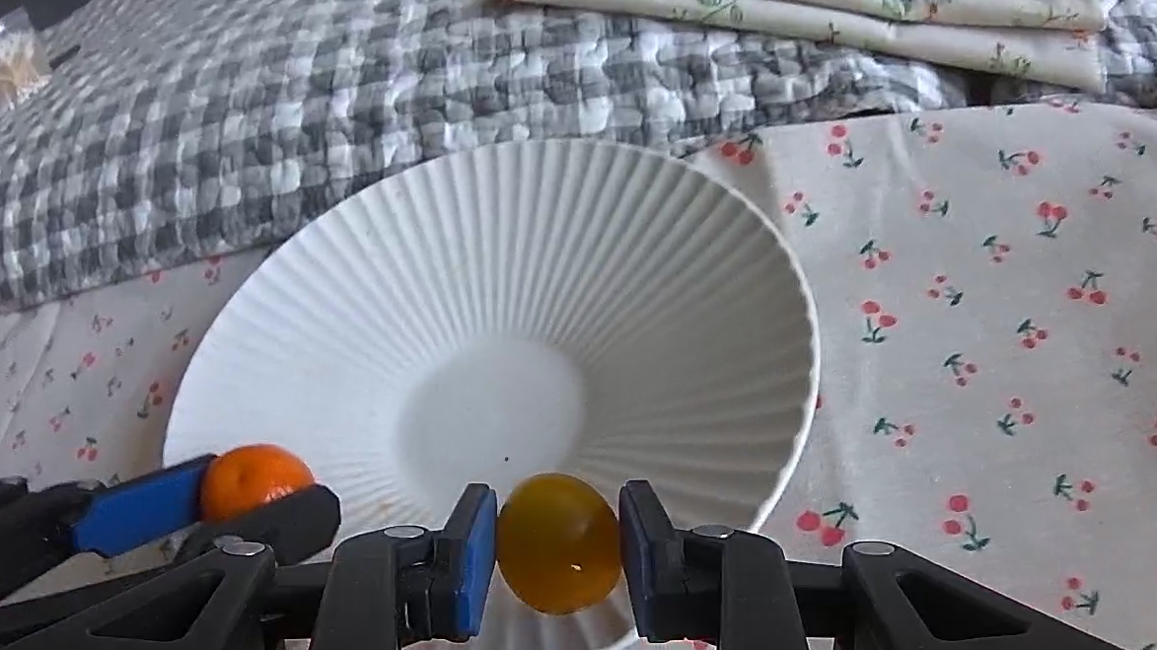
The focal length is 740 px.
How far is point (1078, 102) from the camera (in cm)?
26.3
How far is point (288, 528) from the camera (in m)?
0.176
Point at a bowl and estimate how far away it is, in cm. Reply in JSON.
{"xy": [521, 252], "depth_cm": 27.9}
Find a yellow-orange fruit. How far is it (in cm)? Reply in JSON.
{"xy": [559, 542], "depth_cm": 12.8}
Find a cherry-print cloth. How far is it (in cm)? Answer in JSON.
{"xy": [1053, 351], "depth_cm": 20.8}
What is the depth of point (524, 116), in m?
0.318
